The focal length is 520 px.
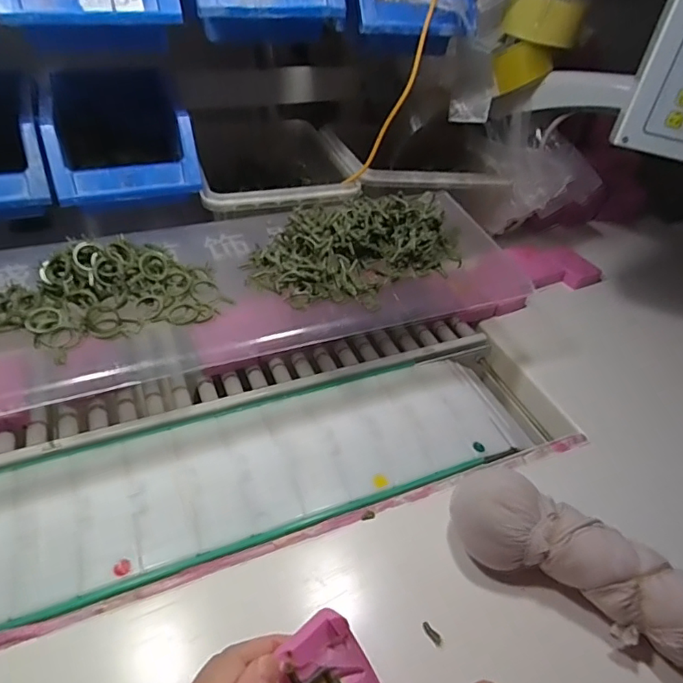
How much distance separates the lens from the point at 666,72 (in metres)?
0.419

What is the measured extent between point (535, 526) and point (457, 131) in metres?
0.481

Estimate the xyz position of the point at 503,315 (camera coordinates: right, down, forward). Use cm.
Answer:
(18.4, -3.0, 59.0)

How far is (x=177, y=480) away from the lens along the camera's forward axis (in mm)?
391

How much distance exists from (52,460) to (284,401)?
0.185 metres

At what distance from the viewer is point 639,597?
0.322 meters

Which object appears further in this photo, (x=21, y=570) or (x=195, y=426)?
(x=195, y=426)

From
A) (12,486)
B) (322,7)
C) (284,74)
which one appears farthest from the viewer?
(284,74)

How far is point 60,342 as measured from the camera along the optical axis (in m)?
0.353

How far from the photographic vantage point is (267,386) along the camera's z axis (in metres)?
0.482

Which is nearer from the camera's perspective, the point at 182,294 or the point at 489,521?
the point at 489,521

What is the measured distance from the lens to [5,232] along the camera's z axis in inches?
24.56

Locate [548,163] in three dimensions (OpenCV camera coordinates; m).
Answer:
(0.240, -0.207, 0.603)

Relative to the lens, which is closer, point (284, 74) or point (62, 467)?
point (62, 467)

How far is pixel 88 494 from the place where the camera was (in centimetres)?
37.8

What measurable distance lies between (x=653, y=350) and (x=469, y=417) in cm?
35.8

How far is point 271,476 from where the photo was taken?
399 millimetres

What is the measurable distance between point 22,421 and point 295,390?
0.223 m

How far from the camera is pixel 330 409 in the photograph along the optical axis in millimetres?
455

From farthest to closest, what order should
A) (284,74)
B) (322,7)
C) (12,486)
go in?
(284,74), (322,7), (12,486)

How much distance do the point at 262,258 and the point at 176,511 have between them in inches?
8.09

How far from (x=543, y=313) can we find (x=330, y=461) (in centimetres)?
34.8

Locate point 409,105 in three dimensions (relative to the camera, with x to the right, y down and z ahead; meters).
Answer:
(0.080, -0.279, 0.611)
